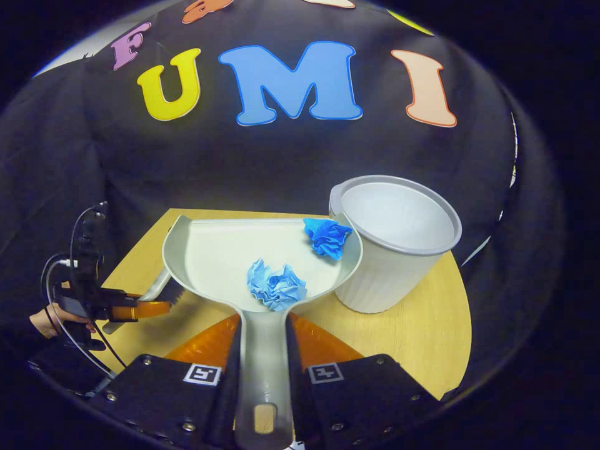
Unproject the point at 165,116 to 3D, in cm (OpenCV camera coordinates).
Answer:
(-41.5, -41.5, 44.9)

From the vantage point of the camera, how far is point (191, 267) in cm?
16.7

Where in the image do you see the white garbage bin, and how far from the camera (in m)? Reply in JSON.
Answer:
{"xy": [395, 250], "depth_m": 0.217}

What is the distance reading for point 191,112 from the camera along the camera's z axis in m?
0.447

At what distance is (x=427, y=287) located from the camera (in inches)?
14.95

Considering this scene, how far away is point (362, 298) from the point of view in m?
0.319

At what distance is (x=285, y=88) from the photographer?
40.0 cm

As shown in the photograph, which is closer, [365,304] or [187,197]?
[365,304]

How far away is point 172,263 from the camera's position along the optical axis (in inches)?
5.78

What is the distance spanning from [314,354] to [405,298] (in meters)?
0.379

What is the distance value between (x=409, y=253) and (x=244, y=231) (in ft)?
0.642

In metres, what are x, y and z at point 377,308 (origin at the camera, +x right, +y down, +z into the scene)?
(0.154, 0.175, 0.331)

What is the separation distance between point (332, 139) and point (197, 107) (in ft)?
1.331

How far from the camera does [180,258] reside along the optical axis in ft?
0.538

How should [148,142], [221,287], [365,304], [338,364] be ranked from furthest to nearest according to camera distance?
[148,142] > [365,304] > [221,287] > [338,364]

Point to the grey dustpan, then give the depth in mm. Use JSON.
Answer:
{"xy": [219, 257], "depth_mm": 184}

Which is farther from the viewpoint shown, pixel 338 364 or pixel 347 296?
pixel 347 296

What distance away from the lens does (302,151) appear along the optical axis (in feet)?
1.689

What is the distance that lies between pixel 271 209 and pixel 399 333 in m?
0.544
